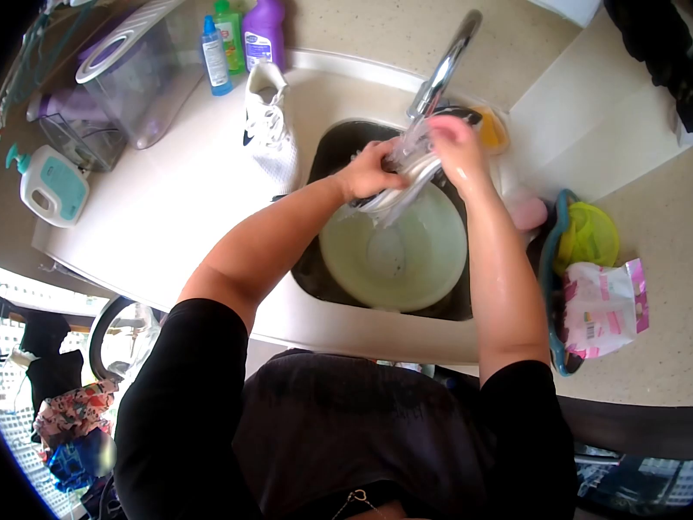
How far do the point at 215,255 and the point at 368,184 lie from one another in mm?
213

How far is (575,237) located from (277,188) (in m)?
0.602

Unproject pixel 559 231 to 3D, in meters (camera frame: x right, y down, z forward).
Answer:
(0.401, -0.052, 0.386)

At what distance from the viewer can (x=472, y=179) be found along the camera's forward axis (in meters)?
0.264

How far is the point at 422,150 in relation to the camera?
36.2 cm

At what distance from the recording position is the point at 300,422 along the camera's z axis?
0.192 metres

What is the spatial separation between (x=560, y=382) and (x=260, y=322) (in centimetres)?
64.4

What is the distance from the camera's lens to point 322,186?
33.4 centimetres

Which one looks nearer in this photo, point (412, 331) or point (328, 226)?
point (412, 331)

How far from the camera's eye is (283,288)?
0.407 meters

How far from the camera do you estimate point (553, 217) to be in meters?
0.471

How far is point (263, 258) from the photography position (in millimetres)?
275

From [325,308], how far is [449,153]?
11.10 inches

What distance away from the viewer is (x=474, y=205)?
0.891 ft

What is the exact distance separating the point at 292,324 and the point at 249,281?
0.504ft

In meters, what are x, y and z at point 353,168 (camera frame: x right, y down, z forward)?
(0.009, -0.126, 0.355)

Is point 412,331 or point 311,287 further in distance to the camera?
point 311,287

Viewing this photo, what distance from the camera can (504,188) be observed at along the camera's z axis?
50.1 centimetres

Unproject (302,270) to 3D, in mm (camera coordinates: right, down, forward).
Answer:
(-95, 23, 580)

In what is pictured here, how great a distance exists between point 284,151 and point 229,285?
25.1 cm
